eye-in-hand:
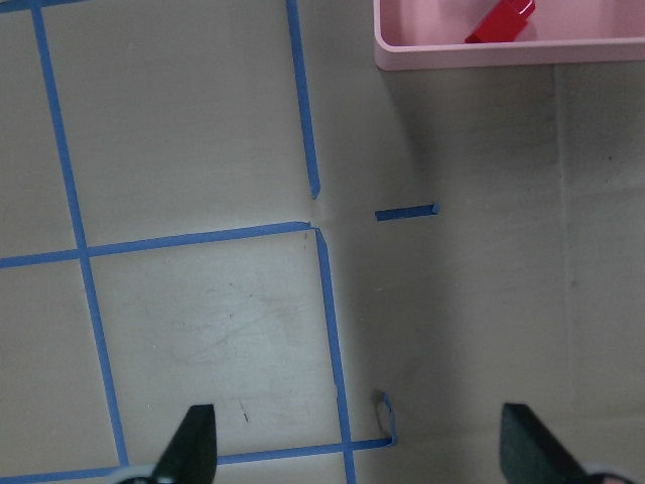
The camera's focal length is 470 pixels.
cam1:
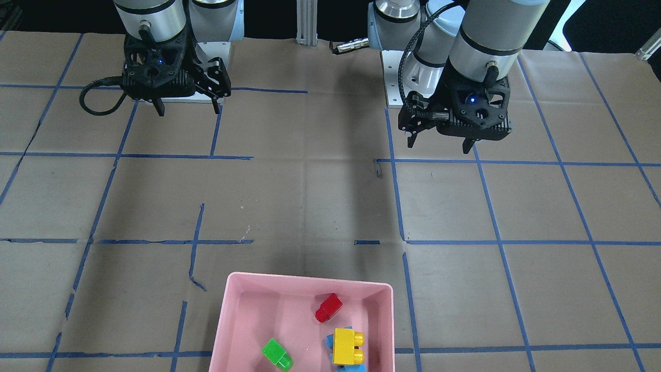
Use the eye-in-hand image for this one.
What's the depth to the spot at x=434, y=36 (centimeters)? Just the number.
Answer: 43.4
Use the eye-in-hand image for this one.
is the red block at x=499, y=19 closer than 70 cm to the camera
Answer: yep
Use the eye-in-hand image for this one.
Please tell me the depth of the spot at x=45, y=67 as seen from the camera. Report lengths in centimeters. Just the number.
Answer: 44.6
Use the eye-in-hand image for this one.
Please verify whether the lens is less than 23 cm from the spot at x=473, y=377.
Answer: nope
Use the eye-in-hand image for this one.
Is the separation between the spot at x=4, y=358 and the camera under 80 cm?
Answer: yep
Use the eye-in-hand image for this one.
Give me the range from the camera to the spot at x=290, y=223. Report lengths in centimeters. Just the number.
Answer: 46.3
